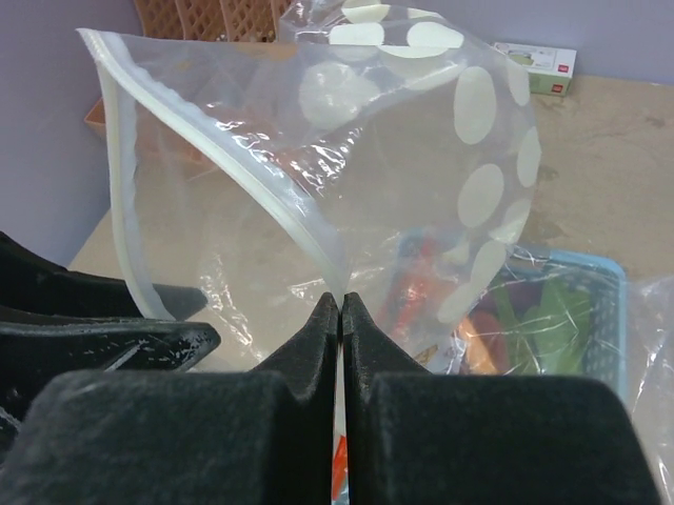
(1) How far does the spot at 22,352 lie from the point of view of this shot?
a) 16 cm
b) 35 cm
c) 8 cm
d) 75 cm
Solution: a) 16 cm
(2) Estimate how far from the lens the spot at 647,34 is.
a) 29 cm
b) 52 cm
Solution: b) 52 cm
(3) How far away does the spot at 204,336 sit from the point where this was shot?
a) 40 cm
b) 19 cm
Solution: b) 19 cm
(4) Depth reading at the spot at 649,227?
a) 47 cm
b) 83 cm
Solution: a) 47 cm
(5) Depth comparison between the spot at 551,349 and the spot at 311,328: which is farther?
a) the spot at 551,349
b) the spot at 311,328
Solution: a) the spot at 551,349
